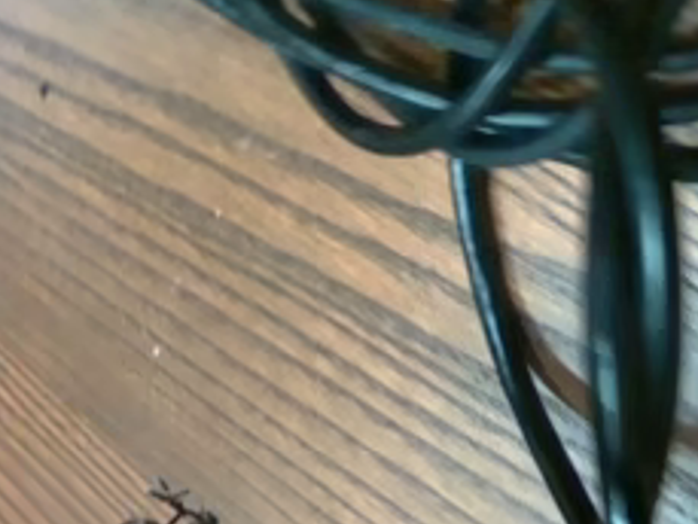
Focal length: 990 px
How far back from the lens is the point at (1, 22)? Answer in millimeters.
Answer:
233
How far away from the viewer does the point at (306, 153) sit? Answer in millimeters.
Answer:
180
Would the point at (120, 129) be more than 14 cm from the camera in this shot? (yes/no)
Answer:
Yes.
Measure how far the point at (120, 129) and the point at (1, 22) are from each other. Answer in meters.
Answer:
0.043
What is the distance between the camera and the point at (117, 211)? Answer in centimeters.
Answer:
22.5
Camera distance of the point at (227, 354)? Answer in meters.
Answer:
0.213
